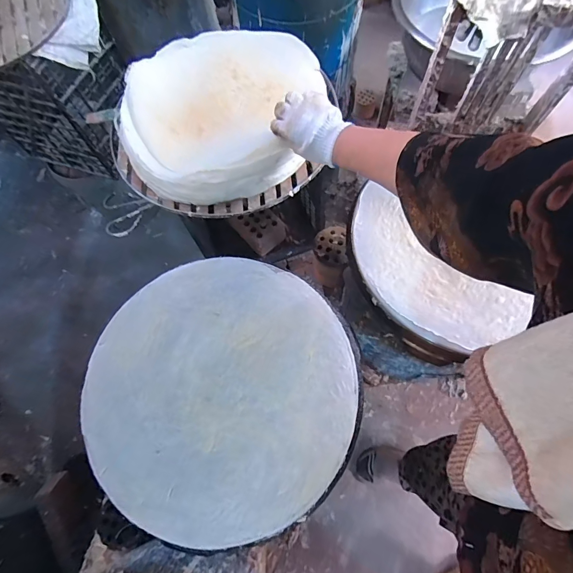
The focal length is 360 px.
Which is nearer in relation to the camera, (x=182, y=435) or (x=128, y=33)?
(x=182, y=435)

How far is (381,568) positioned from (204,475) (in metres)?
1.04

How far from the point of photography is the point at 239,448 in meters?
0.47

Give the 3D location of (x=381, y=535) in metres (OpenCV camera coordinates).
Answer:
(0.309, 0.813, 1.188)

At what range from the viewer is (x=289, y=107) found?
565mm

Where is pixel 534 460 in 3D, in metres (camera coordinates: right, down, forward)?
(0.140, 0.098, 0.206)

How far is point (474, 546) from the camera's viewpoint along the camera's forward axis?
0.43 meters

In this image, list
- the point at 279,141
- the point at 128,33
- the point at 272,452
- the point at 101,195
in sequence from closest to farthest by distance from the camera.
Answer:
the point at 272,452
the point at 279,141
the point at 128,33
the point at 101,195

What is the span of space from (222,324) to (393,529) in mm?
1081

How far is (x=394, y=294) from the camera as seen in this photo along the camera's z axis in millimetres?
551

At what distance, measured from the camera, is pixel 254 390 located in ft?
1.63

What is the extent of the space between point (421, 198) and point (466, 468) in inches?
11.15

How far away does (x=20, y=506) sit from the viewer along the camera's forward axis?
1106 millimetres

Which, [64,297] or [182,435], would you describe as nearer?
[182,435]

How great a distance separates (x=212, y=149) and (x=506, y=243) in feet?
1.71

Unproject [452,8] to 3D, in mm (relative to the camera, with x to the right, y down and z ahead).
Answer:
(341, -570, 747)

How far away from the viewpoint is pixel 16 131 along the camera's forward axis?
116.3 cm

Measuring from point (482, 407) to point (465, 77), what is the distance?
42.53 inches

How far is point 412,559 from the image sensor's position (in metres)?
1.16

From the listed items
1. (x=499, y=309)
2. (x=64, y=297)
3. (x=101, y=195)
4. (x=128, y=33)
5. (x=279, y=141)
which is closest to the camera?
(x=499, y=309)

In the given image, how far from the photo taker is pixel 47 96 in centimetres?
94.8

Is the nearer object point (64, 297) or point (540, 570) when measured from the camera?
point (540, 570)

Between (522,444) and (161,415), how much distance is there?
424 mm
